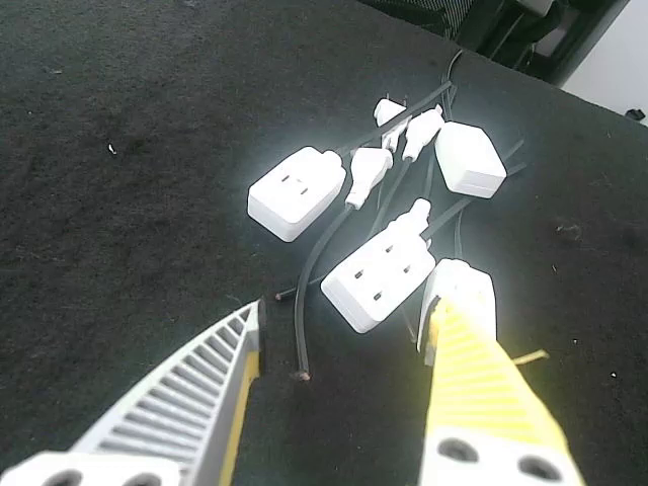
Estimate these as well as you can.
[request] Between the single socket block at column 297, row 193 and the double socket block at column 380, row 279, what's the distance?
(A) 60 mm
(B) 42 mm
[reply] A
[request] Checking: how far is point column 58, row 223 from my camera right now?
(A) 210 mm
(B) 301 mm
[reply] A
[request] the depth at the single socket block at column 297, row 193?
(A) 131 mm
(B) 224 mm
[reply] B
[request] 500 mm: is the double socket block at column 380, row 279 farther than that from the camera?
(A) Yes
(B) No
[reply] B
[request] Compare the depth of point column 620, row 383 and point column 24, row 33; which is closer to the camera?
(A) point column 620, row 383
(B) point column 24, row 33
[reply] A
